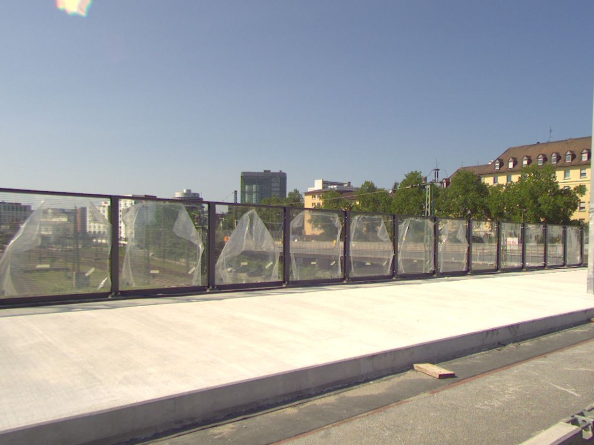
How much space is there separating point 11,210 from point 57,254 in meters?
0.96

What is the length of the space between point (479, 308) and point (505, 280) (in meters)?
5.68

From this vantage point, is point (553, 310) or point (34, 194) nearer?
point (34, 194)

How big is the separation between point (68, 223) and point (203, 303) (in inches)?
105

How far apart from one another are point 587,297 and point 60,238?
11125 millimetres

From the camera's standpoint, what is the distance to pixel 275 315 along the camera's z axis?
7.64 metres

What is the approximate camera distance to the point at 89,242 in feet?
28.5

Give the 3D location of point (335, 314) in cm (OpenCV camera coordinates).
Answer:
(63, 143, 785)

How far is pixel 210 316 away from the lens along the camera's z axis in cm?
737

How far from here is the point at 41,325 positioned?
253 inches

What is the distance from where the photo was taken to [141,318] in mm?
7074

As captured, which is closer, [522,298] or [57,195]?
[57,195]

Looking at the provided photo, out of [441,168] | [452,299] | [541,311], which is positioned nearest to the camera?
[541,311]

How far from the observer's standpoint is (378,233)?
13535mm

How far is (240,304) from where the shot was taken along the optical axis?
333 inches

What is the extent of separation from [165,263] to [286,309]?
3032mm

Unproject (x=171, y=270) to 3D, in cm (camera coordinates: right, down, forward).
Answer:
(-253, 94, 985)

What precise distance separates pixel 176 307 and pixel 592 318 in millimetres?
8041

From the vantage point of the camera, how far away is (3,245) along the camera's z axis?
25.9ft

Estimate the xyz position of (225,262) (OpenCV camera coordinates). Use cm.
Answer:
(-153, 81, 1043)

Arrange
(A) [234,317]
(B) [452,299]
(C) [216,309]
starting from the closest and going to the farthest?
(A) [234,317]
(C) [216,309]
(B) [452,299]

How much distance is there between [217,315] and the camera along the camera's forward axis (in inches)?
295

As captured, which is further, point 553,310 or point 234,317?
point 553,310
